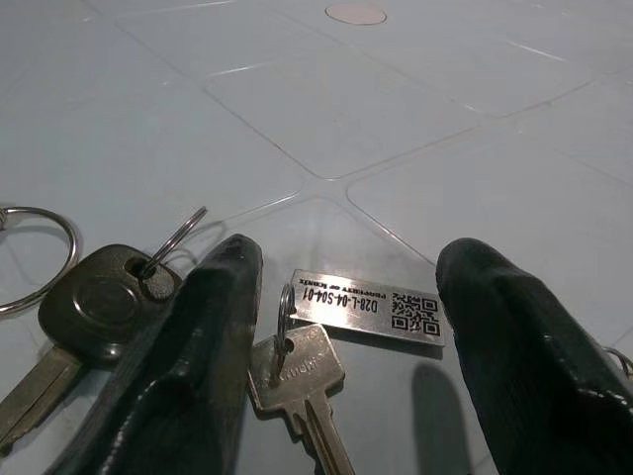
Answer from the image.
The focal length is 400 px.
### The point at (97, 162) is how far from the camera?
Estimated at 158 millimeters.

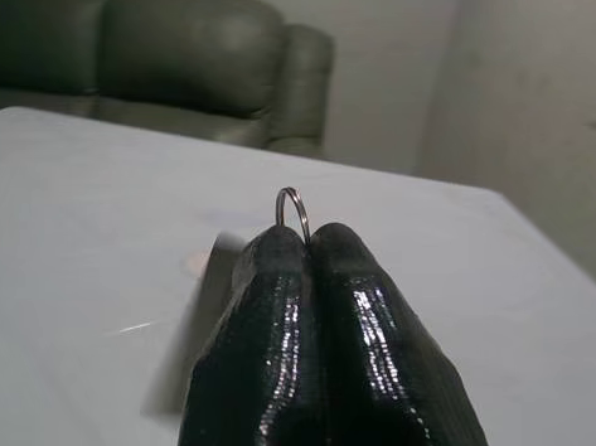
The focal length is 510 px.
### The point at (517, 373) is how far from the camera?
Estimated at 368 millimeters.

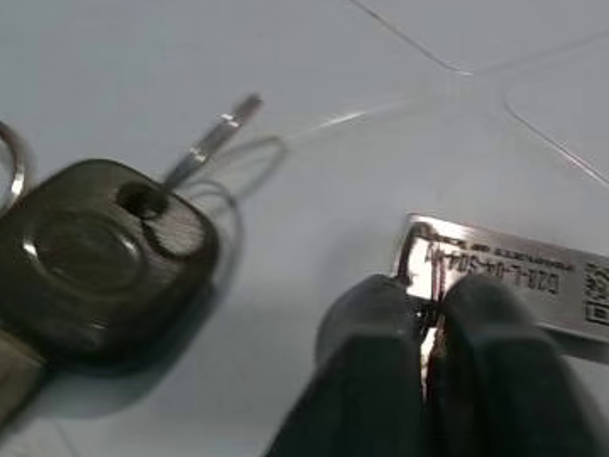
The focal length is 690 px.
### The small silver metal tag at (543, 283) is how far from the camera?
Estimated at 113 millimeters.

